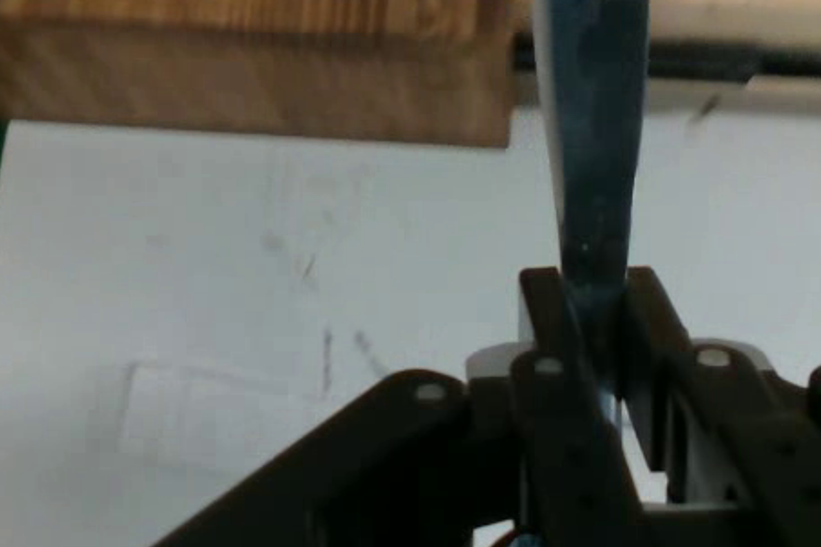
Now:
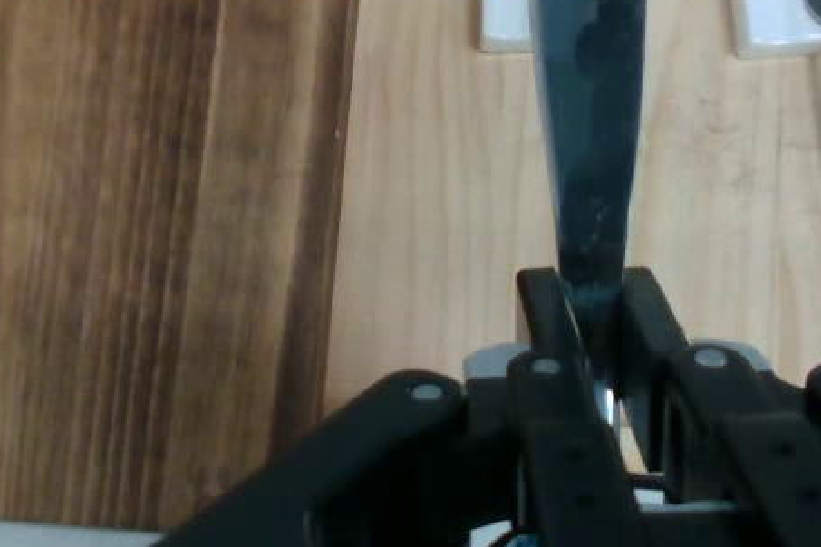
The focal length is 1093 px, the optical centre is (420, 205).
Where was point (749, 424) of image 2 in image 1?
on the gripper
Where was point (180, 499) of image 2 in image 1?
[404, 11]
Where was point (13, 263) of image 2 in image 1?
out of view
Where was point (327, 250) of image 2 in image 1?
out of view
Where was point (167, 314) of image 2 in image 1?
out of view
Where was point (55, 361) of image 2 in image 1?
out of view
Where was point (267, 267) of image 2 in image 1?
out of view
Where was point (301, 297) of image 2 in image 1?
out of view
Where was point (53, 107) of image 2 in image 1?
out of view
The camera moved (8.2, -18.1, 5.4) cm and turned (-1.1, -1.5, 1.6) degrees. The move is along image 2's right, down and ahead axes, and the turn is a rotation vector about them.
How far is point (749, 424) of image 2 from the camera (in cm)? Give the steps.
Same point in image 1: it moves with the camera, so can't triangulate
Depth: about 12.5 cm
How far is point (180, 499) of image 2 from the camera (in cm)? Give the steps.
Same point in image 1: (404, 11)
Lens distortion: small
Without the rotation = (404, 11) rotated by (1.1, 1.5, -1.6) degrees = (427, -11)
Disparity in y = -11 - 499 = -510 px
Pixels from centre = -11 - 205 = -216 px
Depth = (focal length * move down - pixels from centre * move ahead) / disparity = (1093 * (-18.1) - (-216) * 5.4) / (-510) = (-19783.3 - (-1166.4)) / (-510) = -18616.9 / (-510) = 36.5 cm
